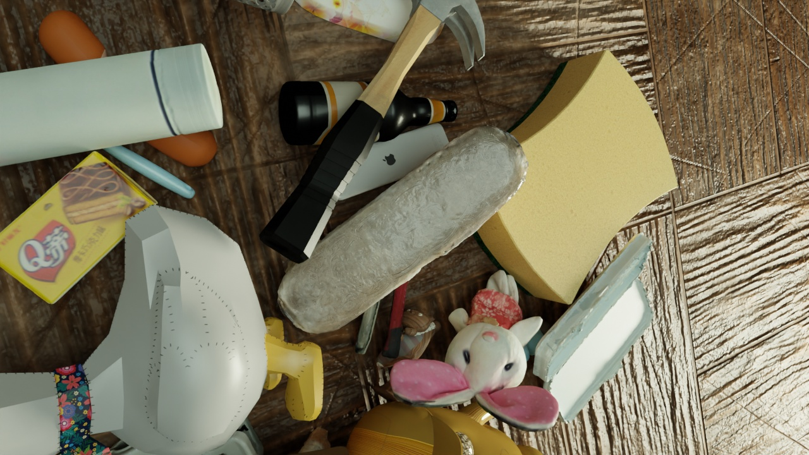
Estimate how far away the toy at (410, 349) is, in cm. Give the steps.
Edge pixels: (424, 313), (378, 394)
True size across the view ≈ 9.9 cm
Size in pixels = sqrt((424 - 378)^2 + (394 - 313)^2) = 93 px
Focal length ≈ 580 px
Depth = focal length * true size / size in pixels = 580 * 9.9 / 93 = 61.7 cm
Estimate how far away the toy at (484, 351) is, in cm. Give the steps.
Edge pixels: (395, 397), (555, 398)
True size across the view ≈ 16.5 cm
Size in pixels = sqrt((555 - 395)^2 + (398 - 397)^2) = 160 px
Depth = focal length * true size / size in pixels = 580 * 16.5 / 160 = 59.8 cm
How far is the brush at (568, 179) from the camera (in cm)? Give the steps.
Edge pixels: (645, 98), (496, 263)
True size across the view ≈ 26.1 cm
Size in pixels = sqrt((645 - 496)^2 + (263 - 98)^2) = 222 px
Depth = focal length * true size / size in pixels = 580 * 26.1 / 222 = 68.2 cm
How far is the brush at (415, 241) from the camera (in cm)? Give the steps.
Edge pixels: (288, 316), (520, 144)
True size across the view ≈ 27.5 cm
Size in pixels = sqrt((520 - 288)^2 + (316 - 144)^2) = 289 px
Depth = focal length * true size / size in pixels = 580 * 27.5 / 289 = 55.2 cm
